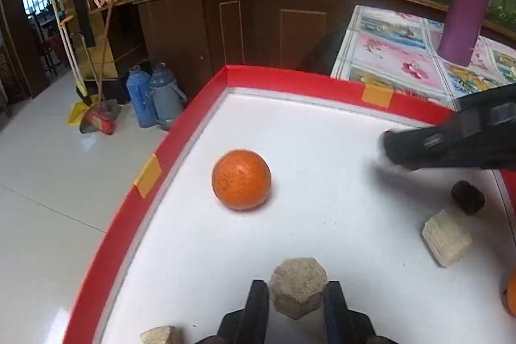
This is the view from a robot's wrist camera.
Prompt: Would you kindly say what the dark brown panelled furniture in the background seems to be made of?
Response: It seems to be made of wood.

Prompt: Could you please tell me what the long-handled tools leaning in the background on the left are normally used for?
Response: They look like cleaning tools, normally used for sweeping the floor.

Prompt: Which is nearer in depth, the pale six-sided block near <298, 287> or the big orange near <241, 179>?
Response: the pale six-sided block

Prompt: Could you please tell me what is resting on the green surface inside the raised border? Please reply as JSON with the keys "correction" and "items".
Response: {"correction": "The surface inside the border is white, not green.", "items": ["round orange fruit", "pale blocks", "small dark lump"]}

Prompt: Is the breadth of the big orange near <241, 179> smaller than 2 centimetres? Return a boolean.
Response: false

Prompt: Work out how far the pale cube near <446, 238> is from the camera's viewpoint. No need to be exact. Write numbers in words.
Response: fourteen centimetres

